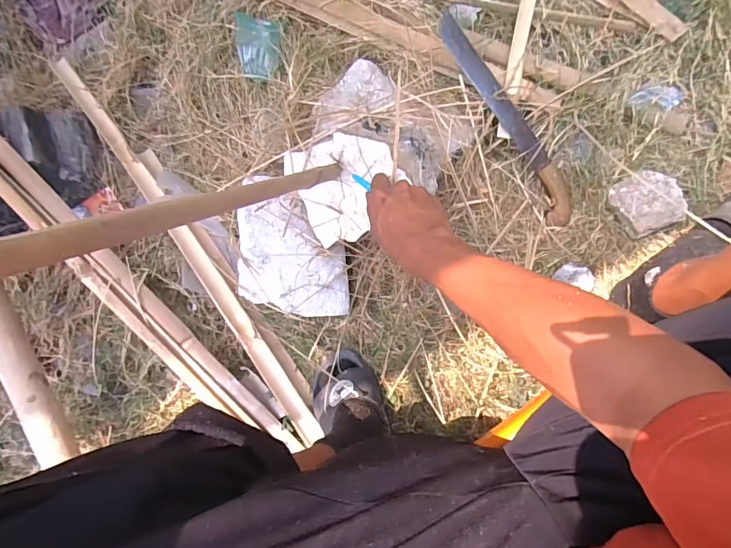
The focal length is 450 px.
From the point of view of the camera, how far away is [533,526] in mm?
308

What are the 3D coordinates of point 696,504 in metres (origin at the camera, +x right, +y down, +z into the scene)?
(0.135, 0.094, 0.178)

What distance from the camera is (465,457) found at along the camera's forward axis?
14.81 inches

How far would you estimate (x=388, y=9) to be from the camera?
2.036ft

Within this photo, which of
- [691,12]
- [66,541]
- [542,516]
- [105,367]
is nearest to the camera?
[66,541]

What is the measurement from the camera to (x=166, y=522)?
277 mm

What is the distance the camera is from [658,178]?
0.575 metres

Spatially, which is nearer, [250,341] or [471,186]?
[471,186]

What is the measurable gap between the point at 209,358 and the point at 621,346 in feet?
1.884

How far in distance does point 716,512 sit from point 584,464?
17.1 cm

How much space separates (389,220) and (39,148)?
548 millimetres

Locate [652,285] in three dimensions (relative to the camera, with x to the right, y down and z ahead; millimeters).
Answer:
(332, 13, 507)

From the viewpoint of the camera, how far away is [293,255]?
60.9 cm

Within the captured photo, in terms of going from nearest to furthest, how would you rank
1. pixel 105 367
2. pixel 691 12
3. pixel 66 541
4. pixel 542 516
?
pixel 66 541 → pixel 542 516 → pixel 691 12 → pixel 105 367

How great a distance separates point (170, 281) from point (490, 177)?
1.659 feet

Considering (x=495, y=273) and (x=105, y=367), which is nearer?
(x=495, y=273)

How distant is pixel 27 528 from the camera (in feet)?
0.759

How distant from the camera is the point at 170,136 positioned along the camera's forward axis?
0.718 m

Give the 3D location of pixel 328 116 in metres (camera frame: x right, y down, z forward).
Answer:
(-0.048, -0.210, 0.594)

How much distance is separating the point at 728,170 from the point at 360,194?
19.47 inches

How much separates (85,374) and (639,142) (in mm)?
918

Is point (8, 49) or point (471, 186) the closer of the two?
point (471, 186)

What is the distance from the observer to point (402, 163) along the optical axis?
0.531 metres
